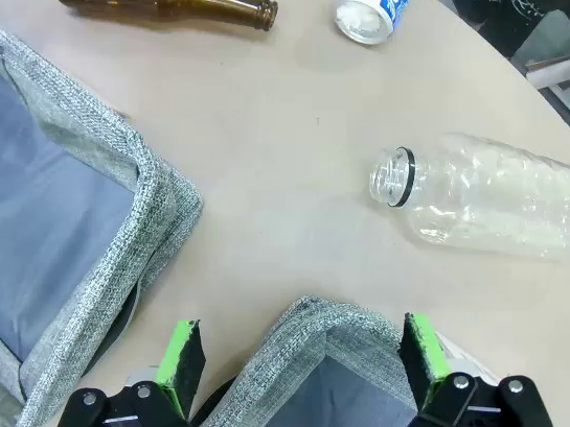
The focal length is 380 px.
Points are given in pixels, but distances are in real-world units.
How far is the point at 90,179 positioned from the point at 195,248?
0.309 feet

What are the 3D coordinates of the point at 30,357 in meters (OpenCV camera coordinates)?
(-0.192, 0.107, 0.225)

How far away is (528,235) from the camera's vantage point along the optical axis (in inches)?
11.97

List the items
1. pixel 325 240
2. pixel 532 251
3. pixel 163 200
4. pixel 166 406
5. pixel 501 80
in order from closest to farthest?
pixel 166 406 < pixel 163 200 < pixel 325 240 < pixel 532 251 < pixel 501 80

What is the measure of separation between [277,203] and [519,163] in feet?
0.780

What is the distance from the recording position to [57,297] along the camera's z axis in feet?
0.770

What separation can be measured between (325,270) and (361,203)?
0.059 metres

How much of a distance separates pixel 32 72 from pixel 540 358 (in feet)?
1.481

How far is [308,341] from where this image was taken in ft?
0.591

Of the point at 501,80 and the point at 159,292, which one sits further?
the point at 501,80

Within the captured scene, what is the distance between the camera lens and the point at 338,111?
0.968ft

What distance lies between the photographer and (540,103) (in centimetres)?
33.3

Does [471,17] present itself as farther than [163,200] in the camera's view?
Yes

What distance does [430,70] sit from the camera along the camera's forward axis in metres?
0.316

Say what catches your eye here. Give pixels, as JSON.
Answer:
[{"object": "clear plastic bottle", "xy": [494, 205]}]

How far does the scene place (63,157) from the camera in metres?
0.251

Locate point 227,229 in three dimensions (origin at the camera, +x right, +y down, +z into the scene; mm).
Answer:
(-41, 11, 268)

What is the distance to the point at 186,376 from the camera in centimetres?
11.5
